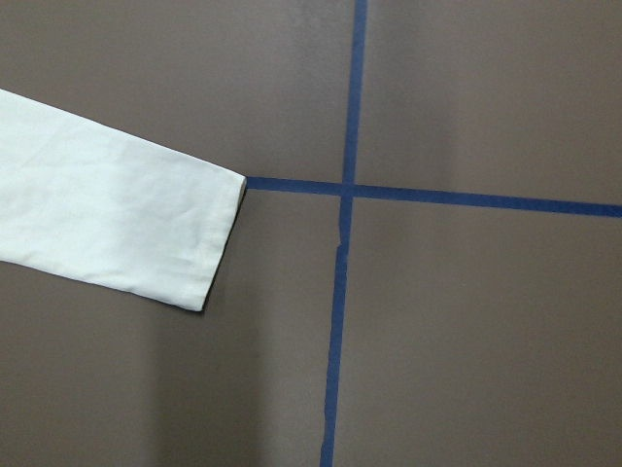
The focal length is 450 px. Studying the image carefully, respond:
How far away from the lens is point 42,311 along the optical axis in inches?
14.27

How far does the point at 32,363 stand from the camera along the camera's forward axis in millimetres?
361

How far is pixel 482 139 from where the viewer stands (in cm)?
36.1

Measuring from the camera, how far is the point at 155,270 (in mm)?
361

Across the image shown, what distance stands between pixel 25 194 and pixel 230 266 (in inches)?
6.95

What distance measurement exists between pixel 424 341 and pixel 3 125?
15.10 inches

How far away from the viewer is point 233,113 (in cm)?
36.3

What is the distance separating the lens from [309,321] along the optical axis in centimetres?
36.1

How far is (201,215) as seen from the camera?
1.181 feet

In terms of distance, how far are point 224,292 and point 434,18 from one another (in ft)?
0.91

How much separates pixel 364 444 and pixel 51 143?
0.35 meters

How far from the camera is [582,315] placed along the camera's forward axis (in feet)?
1.18

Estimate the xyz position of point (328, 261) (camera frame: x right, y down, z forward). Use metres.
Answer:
(0.013, 0.023, 0.361)

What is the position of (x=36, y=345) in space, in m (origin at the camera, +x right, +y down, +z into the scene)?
(-0.223, 0.092, 0.362)

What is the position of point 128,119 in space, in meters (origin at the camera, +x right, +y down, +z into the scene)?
(-0.149, -0.091, 0.364)

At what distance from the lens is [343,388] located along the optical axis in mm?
360

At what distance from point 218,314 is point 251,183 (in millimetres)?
109

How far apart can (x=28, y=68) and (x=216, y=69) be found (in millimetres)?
154
